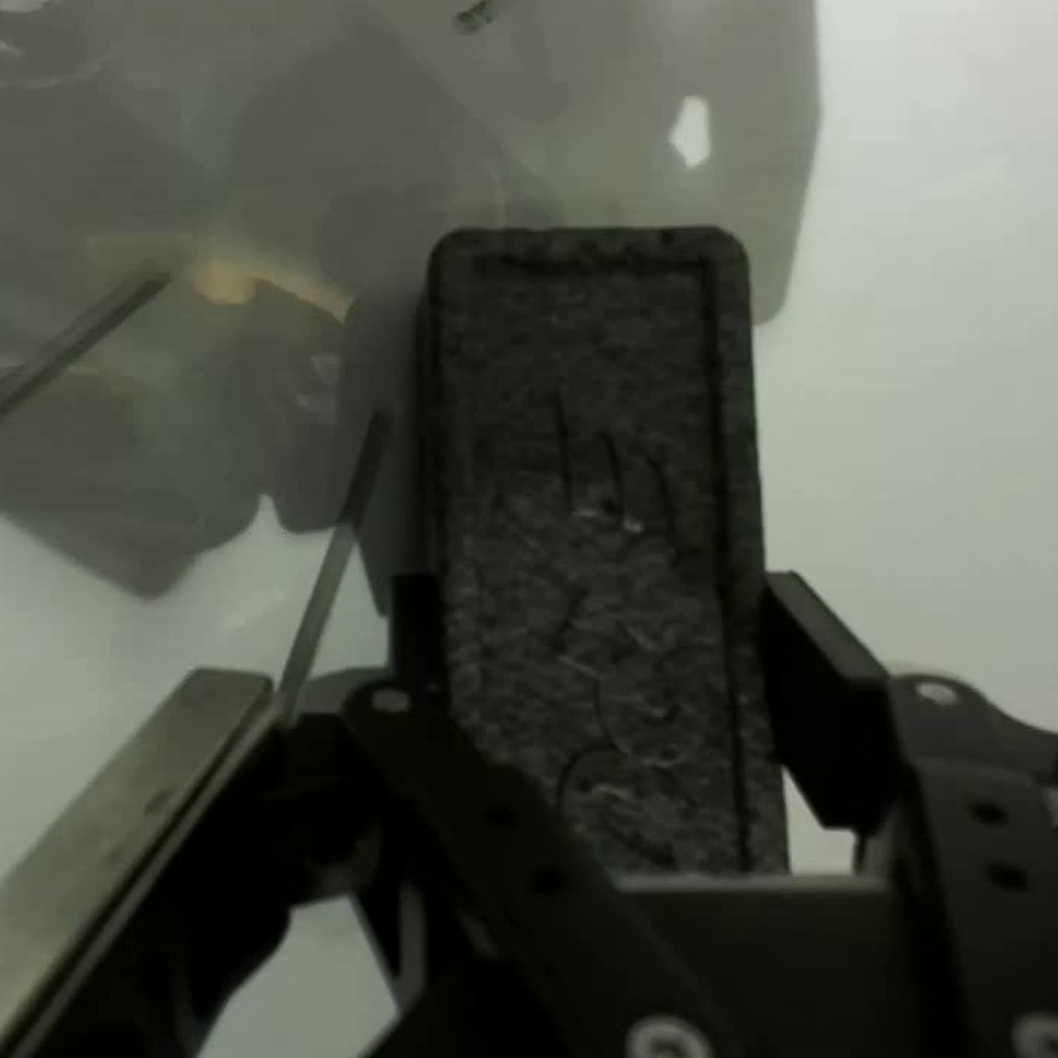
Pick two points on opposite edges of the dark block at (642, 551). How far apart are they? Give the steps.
Physical size ≈ 4.8 cm
Endpoints: (431, 567), (759, 543)
Apparent size = √((759 - 431)² + (567 - 543)²) = 329 px
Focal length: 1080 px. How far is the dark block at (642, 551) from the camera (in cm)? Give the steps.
Depth = focal length · physical size / apparent size = 1080 · 4.8 / 329 = 15.8 cm
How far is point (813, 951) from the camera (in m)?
0.09
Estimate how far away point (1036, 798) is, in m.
0.10
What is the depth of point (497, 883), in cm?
8.7
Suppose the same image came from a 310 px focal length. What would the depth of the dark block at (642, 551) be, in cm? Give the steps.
Depth = focal length · physical size / apparent size = 310 · 4.8 / 329 = 4.5 cm
